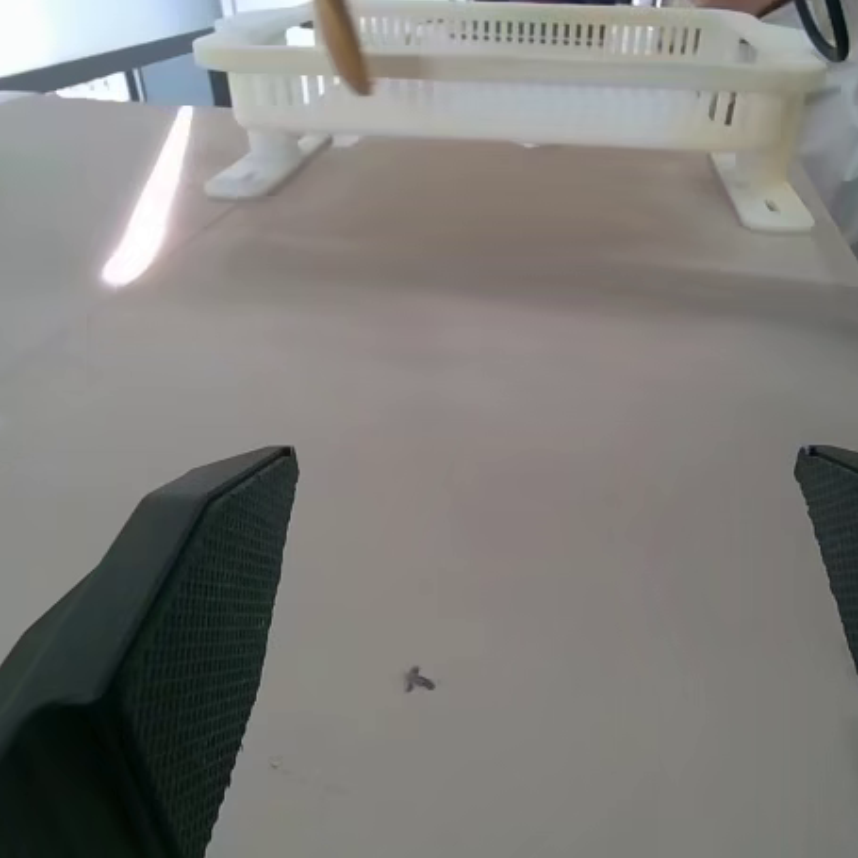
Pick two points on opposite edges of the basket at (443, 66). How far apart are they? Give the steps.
True span ≈ 35.0 cm
Edges: (221, 26), (796, 130)
Apparent span = √((796 - 221)² + (130 - 26)²) = 584 px
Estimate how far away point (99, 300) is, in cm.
36.9
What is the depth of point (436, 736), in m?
0.173
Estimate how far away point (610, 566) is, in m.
0.218
